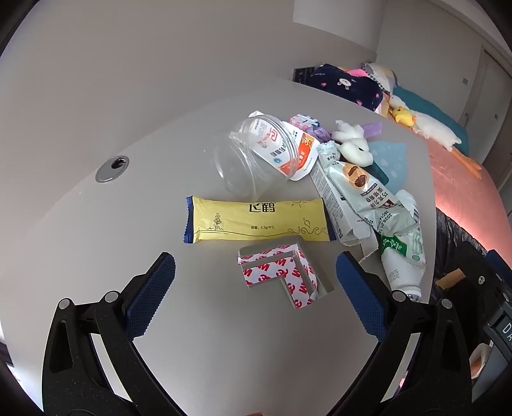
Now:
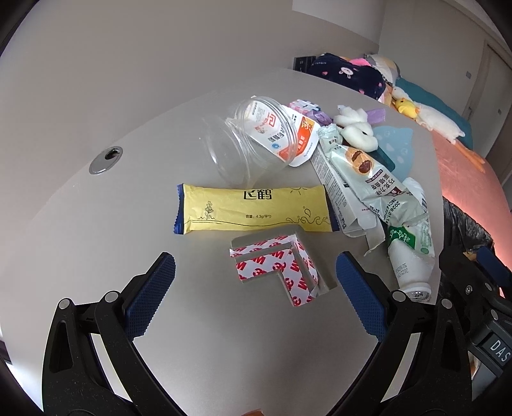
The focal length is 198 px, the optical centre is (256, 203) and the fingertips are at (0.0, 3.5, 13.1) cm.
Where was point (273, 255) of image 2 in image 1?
[277, 263]
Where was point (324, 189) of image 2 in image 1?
[322, 202]
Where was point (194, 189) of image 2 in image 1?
[203, 202]
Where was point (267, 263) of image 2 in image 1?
[271, 270]
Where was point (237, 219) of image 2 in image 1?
[244, 230]
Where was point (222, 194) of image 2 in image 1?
[229, 206]
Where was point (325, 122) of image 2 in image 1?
[324, 138]
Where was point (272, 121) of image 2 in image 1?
[274, 136]
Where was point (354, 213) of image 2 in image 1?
[349, 224]
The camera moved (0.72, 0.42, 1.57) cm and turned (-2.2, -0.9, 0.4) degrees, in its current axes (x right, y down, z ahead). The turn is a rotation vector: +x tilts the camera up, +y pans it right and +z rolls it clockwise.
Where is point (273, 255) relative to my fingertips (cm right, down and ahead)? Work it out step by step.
Match in image 1: (277, 263)
Lens distortion: small
Without the rotation = (277, 263) rotated by (2.2, 0.9, -0.4) degrees = (280, 255)
Disparity in x = 280 - 273 = 7 px, too small to triangulate
Estimated depth: about 14.3 cm
Right of the camera: about 1.3 cm
Down from the camera: about 3.9 cm
Offset = (right, down, depth) - fingertips = (1.3, 3.9, 14.3) - (0.0, 3.5, 13.1) = (1.3, 0.4, 1.2) cm
Between the fingers? maybe
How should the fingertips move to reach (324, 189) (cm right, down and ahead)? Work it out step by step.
Match in image 1: (322, 202)
Lens distortion: small
Without the rotation = (322, 202) rotated by (2.2, 0.9, -0.4) degrees = (326, 194)
Disparity in y = 194 - 189 = 5 px, too small to triangulate
Estimated depth: about 18.5 cm
Right of the camera: about 6.6 cm
Down from the camera: about -1.4 cm
Offset = (right, down, depth) - fingertips = (6.6, -1.4, 18.5) - (0.0, 3.5, 13.1) = (6.6, -4.9, 5.4) cm
Between the fingers? no
